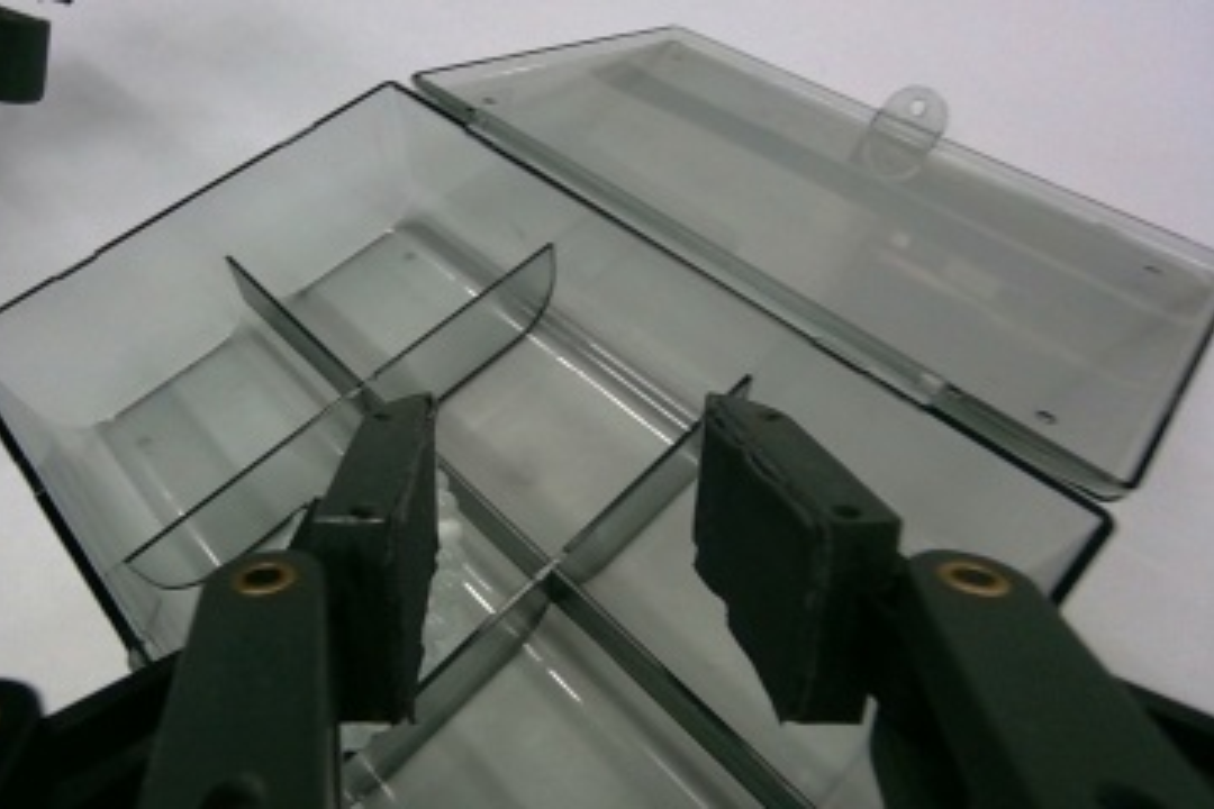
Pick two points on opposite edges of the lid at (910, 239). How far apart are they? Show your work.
Actual span ≈ 21.0 cm
Endpoints: (571, 47), (1178, 391)
Apparent span = √((1178 - 571)² + (391 - 47)²) = 698 px
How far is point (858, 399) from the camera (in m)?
0.134
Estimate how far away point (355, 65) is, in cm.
27.8
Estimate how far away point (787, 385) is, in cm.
14.8
